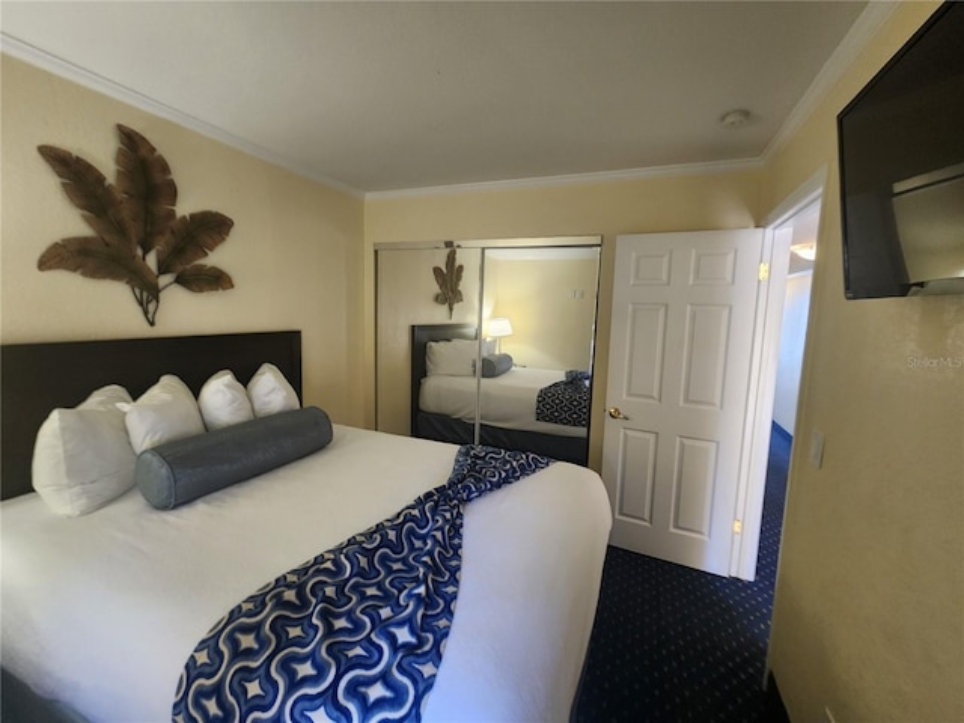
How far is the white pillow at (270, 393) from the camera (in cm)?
215.8
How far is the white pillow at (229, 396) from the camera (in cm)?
192.2
